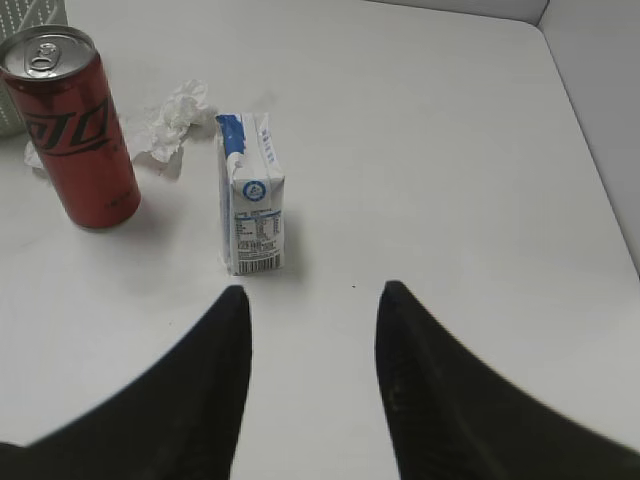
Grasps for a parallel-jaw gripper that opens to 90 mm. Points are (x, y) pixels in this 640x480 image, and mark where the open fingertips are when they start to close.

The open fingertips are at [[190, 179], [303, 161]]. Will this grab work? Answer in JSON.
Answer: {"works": true}

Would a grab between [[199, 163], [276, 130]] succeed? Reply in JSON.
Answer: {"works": true}

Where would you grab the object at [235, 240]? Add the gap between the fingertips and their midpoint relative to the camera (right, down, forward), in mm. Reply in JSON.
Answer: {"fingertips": [[208, 182], [289, 171]], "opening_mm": 55, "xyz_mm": [-49, -30, 331]}

